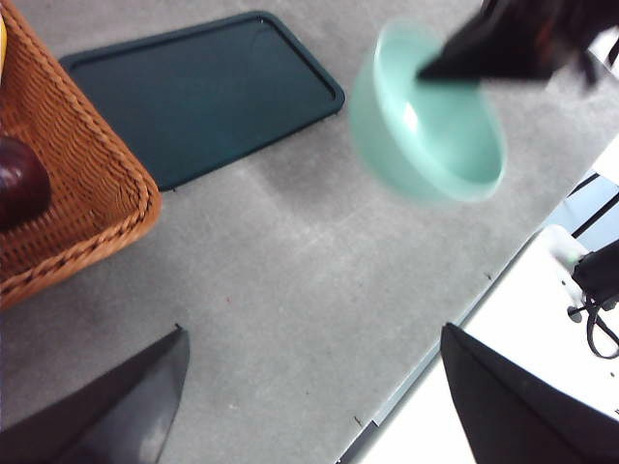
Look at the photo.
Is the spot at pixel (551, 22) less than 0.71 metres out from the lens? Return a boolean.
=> true
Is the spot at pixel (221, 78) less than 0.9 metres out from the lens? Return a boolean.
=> true
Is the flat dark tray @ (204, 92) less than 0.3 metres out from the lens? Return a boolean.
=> false
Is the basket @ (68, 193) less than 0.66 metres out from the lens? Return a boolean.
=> true
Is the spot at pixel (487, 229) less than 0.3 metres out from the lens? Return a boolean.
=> false
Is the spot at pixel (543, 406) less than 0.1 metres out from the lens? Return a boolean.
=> true
